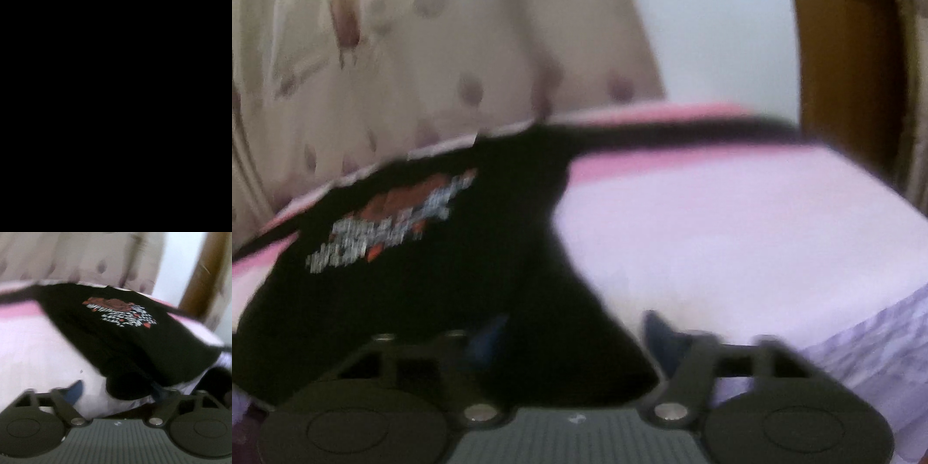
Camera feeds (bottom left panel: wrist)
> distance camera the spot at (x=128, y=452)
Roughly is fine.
The camera is 4 cm from the spot at (x=128, y=452).
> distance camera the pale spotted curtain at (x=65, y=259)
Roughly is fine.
The camera is 46 cm from the pale spotted curtain at (x=65, y=259).
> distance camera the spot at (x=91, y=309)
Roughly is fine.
The camera is 31 cm from the spot at (x=91, y=309).
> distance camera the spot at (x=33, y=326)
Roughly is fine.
The camera is 21 cm from the spot at (x=33, y=326).
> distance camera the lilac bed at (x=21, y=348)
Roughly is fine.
The camera is 16 cm from the lilac bed at (x=21, y=348).
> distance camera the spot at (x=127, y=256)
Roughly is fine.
The camera is 58 cm from the spot at (x=127, y=256).
